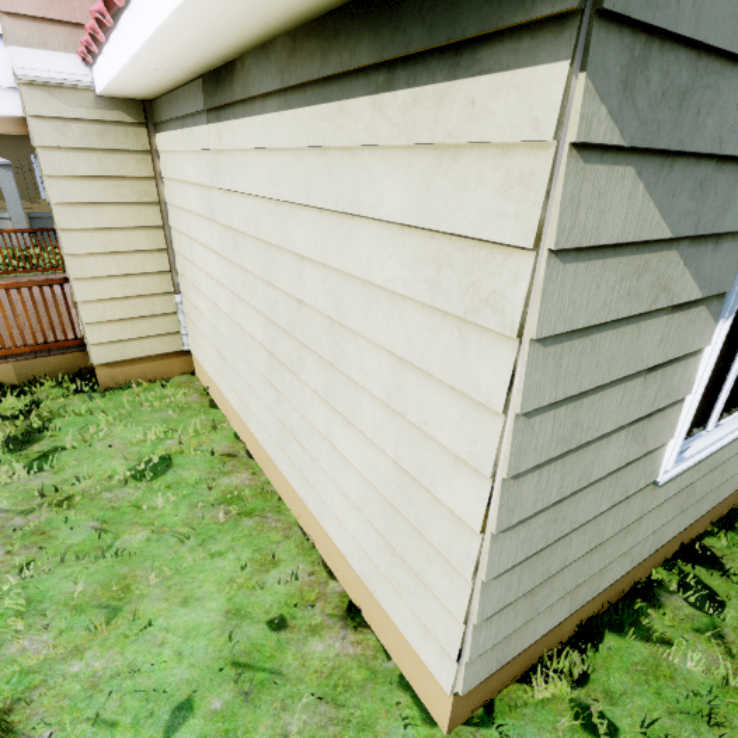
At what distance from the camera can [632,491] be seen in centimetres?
221

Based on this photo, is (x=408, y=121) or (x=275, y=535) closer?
(x=408, y=121)

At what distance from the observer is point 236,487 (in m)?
3.86

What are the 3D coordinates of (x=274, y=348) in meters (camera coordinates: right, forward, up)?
(-0.64, 3.06, 0.13)

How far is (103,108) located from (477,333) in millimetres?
4918

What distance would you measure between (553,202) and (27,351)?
620cm

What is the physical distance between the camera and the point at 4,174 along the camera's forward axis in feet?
41.6

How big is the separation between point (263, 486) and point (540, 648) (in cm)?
244

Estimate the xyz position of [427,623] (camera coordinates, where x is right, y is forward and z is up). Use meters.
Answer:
(0.27, 2.04, -1.19)

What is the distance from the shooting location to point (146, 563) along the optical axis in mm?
3089

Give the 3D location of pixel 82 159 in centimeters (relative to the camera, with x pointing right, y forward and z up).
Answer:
(-285, 458, 207)

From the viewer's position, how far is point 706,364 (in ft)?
6.79

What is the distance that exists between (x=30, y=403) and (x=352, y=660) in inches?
187

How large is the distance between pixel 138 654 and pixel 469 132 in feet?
10.0

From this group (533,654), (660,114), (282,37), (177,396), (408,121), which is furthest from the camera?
(177,396)

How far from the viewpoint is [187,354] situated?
19.2 ft

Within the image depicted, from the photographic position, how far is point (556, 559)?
2018 millimetres

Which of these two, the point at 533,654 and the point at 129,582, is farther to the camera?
the point at 129,582

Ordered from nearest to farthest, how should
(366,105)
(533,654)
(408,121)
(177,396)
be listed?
(408,121) → (366,105) → (533,654) → (177,396)

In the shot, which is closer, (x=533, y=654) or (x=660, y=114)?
(x=660, y=114)

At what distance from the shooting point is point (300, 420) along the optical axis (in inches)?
116

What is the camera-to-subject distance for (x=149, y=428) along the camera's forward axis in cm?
469

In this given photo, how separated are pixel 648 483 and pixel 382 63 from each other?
2.27 m
